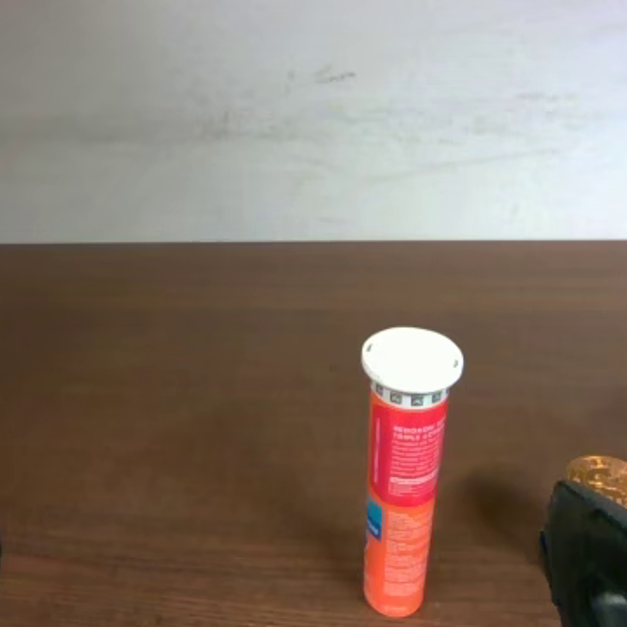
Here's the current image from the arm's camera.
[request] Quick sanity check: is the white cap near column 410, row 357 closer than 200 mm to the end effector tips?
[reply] Yes.
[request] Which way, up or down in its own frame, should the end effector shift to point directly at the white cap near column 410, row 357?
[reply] Down.
